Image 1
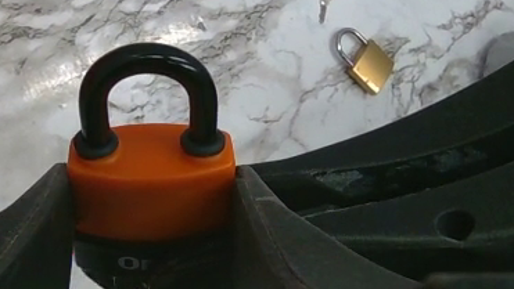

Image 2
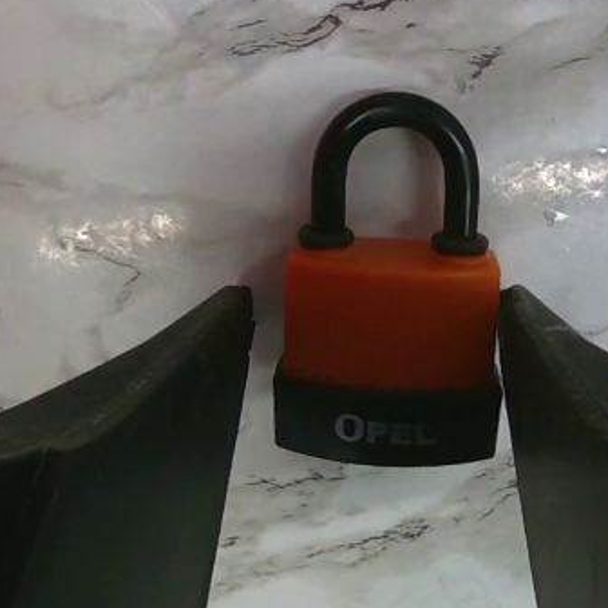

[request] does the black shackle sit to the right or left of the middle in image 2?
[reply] Right.
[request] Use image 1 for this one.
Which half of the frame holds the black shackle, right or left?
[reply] Left.
